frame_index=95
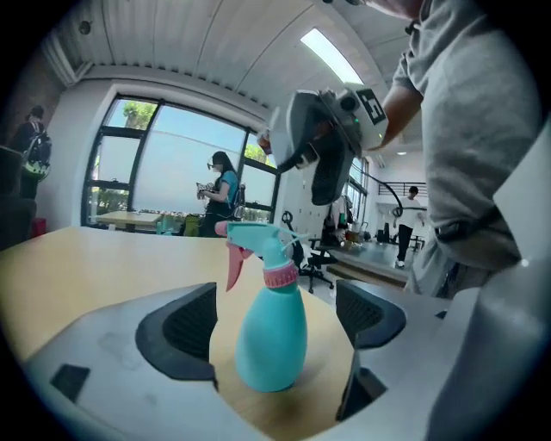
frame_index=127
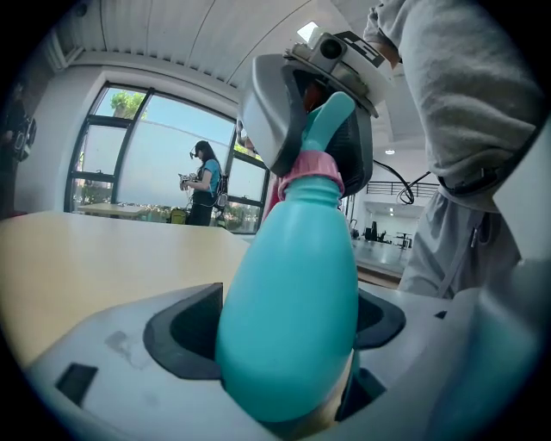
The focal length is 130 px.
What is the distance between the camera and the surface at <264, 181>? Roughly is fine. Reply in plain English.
Somewhere near 2.9 meters.
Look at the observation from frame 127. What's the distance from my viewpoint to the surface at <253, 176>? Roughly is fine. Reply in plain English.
2.7 meters or so.
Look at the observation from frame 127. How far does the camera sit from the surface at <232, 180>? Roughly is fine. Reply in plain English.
I'd say 2.4 meters.
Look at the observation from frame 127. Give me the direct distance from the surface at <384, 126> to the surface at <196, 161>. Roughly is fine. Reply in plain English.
About 3.5 meters.
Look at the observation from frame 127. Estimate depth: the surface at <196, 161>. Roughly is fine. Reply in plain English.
That's 1.9 meters.
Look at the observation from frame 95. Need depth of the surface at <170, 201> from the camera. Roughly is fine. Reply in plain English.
Somewhere near 1.8 meters.
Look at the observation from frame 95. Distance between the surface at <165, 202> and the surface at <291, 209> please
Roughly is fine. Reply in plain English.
roughly 2.3 meters
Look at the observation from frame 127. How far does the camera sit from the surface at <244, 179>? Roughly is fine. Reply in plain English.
About 2.6 meters.
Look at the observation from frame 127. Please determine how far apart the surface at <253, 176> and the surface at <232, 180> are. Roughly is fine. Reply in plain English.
Somewhere around 0.5 meters.
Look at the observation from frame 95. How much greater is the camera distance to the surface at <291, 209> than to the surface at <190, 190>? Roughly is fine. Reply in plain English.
by 0.6 meters
